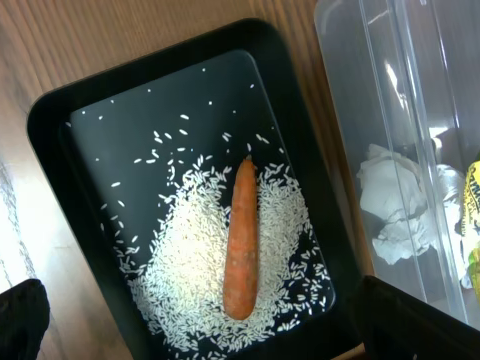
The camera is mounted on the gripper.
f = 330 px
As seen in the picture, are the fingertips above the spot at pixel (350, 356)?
Yes.

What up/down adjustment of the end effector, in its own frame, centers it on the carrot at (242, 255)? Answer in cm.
The up/down move of the end effector in its own frame that lines it up with the carrot at (242, 255) is 9.3 cm down.

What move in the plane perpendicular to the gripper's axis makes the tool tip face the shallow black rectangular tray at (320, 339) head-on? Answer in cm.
11.1 cm to the right and 18.3 cm down, roughly.

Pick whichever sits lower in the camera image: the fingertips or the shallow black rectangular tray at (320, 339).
In the camera image, the shallow black rectangular tray at (320, 339) appears lower than the fingertips.

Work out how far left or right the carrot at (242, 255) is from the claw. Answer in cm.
Looks like 3.6 cm to the right.

